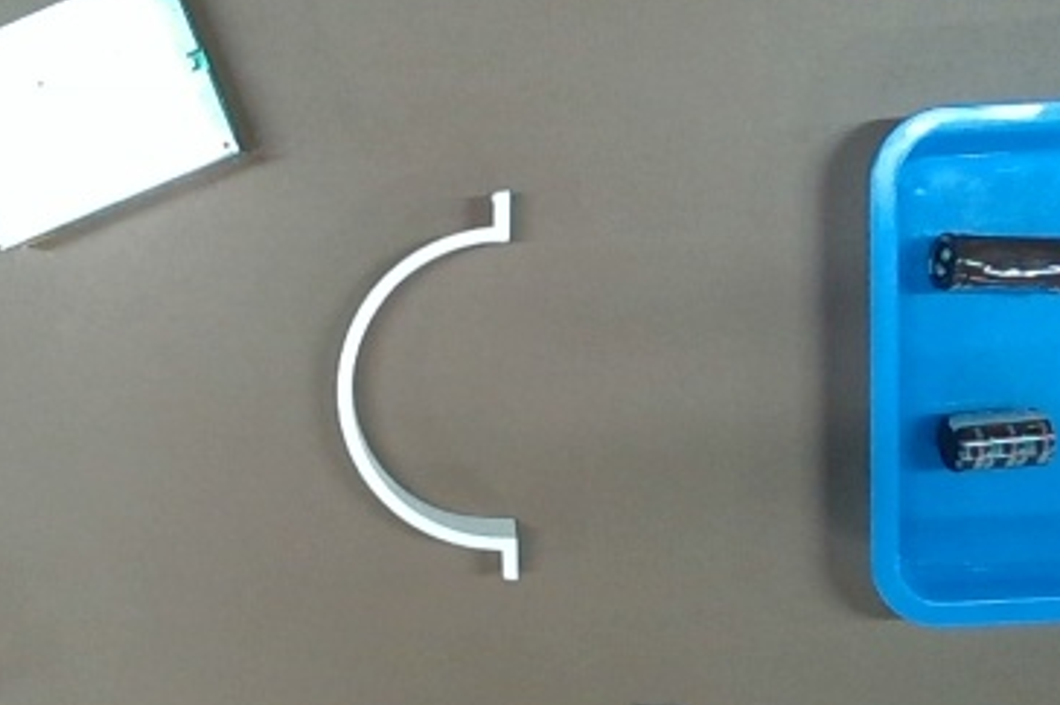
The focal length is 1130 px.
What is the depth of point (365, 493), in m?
0.606
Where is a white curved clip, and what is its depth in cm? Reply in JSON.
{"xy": [496, 534], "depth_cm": 58.8}
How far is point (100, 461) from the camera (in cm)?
60.7
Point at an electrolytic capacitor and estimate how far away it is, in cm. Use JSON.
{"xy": [1014, 438], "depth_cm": 56.4}
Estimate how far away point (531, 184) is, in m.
0.585
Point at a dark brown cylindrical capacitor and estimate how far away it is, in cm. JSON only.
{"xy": [962, 263], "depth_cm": 55.9}
